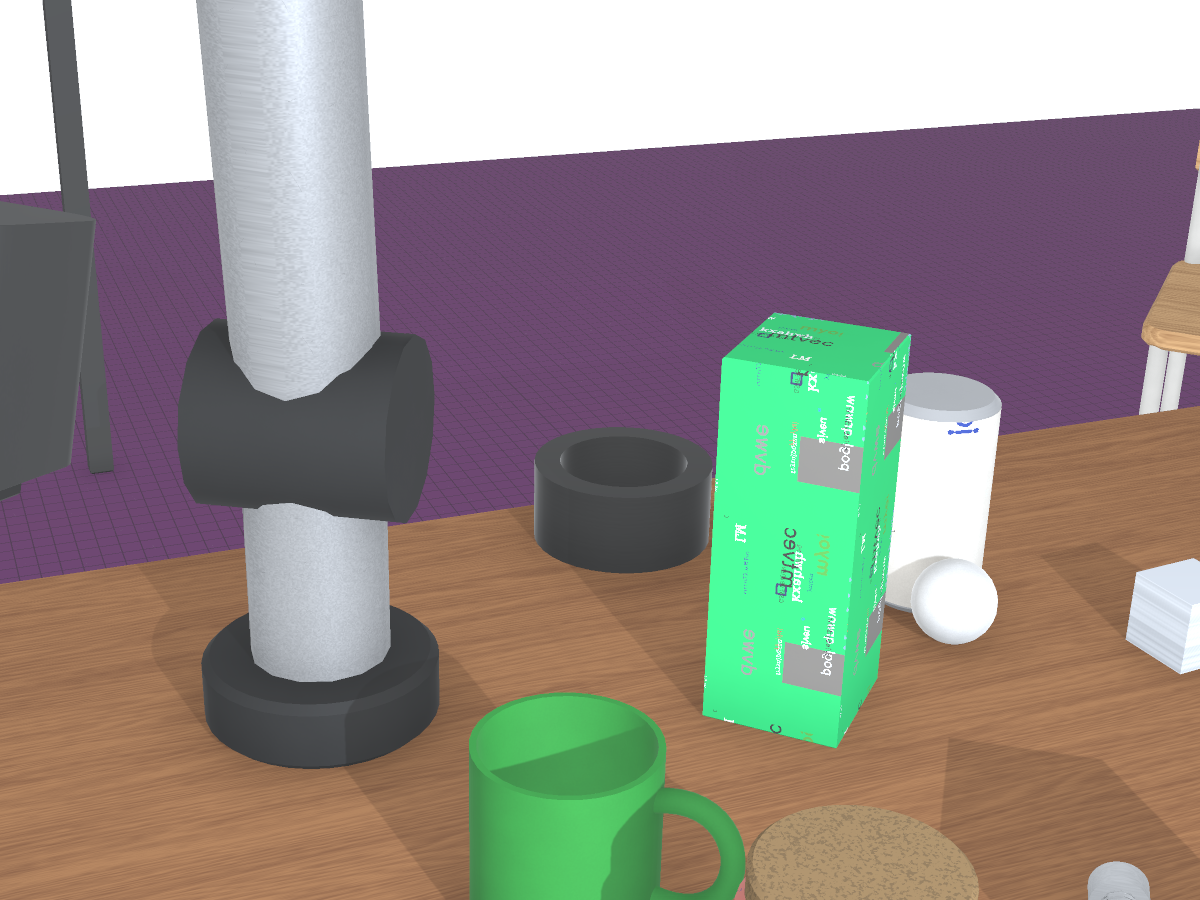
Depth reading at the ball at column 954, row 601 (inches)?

36.3

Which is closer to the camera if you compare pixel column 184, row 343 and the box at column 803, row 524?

box at column 803, row 524

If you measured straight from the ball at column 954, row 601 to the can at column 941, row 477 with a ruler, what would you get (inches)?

2.7

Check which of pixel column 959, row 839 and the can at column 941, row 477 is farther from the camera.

can at column 941, row 477

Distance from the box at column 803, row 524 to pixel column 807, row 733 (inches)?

4.4

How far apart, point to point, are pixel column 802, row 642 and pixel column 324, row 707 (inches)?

8.9

